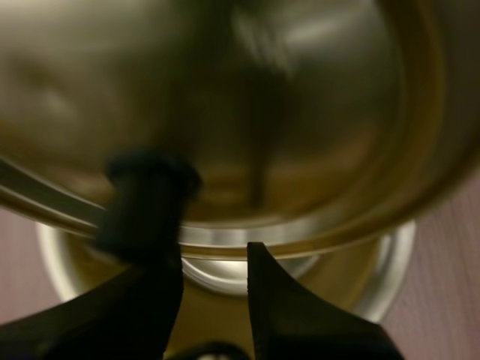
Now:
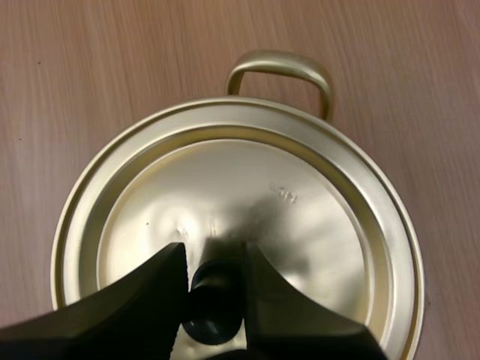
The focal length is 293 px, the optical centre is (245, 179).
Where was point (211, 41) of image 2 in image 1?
out of view
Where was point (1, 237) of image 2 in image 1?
out of view
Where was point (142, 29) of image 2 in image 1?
out of view
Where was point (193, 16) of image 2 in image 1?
out of view
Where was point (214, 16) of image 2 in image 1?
out of view
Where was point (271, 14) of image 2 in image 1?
out of view
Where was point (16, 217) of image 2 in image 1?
out of view
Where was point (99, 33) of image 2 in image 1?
out of view
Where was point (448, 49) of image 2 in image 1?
out of view
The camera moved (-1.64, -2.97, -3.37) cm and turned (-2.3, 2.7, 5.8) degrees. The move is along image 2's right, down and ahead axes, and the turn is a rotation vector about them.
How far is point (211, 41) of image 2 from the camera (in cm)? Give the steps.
In image 1: out of view, so can't triangulate
Depth by eye ≈ 22.3 cm
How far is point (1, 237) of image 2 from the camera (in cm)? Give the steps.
In image 1: out of view, so can't triangulate
Depth by eye ≈ 24.7 cm
